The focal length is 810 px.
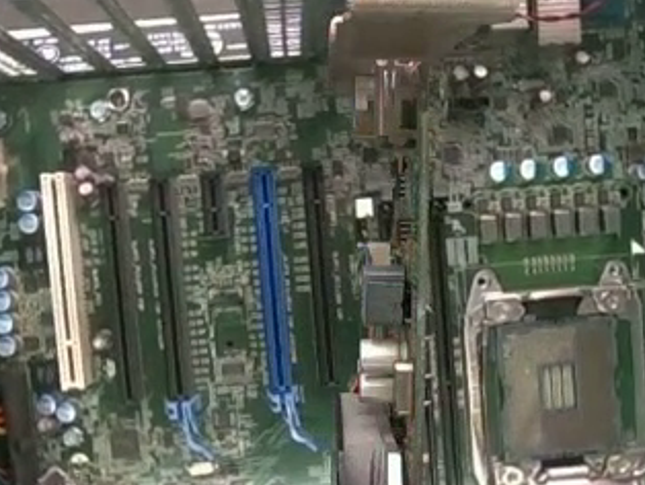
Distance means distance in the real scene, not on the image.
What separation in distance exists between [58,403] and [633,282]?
243 mm

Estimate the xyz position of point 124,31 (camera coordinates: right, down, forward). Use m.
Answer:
(-0.065, -0.069, 0.271)

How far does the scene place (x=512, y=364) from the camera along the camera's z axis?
0.334 meters

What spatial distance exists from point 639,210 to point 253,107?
166 millimetres

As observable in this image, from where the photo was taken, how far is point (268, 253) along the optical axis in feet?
1.073

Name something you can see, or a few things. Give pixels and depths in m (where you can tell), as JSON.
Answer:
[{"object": "CPU socket", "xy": [565, 383], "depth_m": 0.335}, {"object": "board", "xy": [196, 336], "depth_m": 0.332}, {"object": "gpu", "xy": [374, 397]}]

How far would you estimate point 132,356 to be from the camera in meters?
0.327

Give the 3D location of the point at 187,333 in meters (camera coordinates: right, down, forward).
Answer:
(-0.055, 0.038, 0.332)

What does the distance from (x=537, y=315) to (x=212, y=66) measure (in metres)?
0.168

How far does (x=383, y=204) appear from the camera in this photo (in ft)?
1.081

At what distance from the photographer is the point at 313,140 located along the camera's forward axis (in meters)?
0.333

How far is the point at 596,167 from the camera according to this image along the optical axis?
32.8cm

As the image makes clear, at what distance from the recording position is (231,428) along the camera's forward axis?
0.332 meters

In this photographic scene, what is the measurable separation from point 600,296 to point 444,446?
0.090m

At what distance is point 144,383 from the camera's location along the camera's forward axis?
33.1cm
